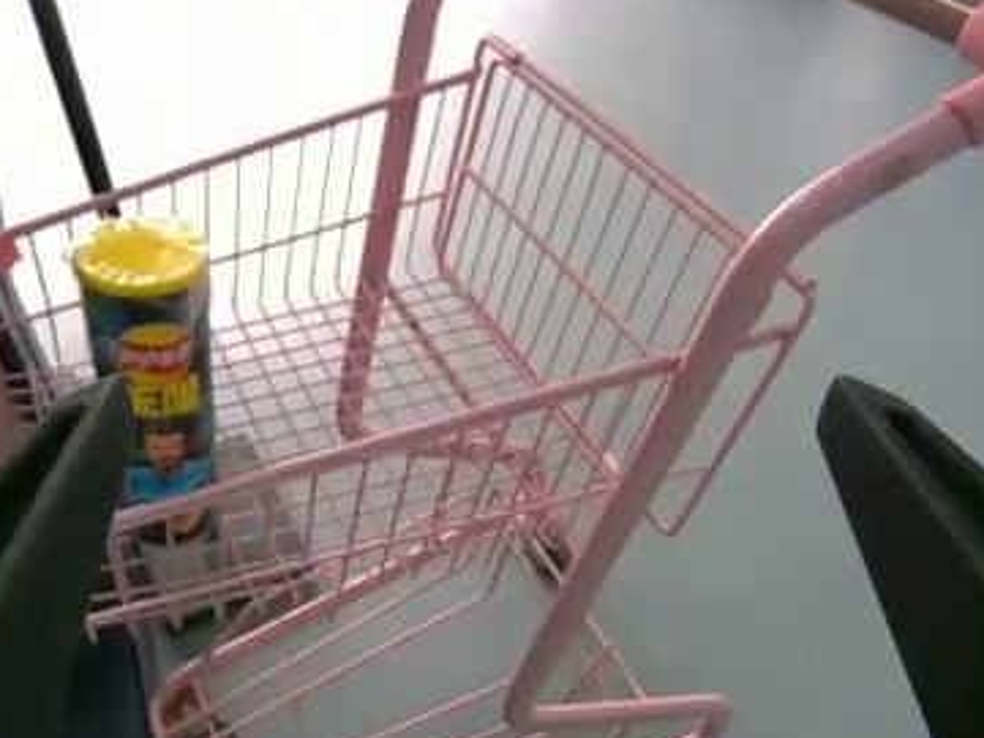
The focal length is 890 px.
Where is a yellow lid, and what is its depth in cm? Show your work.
Pixel: (143, 257)
Endpoints: (72, 257), (205, 257)
Size in pixels = 205 - 72 = 133 px
Physical size ~ 6.7 cm
Distance = focal length * physical size / size in pixels = 890 * 6.7 / 133 = 44.8 cm
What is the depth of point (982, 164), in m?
2.084
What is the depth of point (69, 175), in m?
2.012
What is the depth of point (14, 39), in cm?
236.5
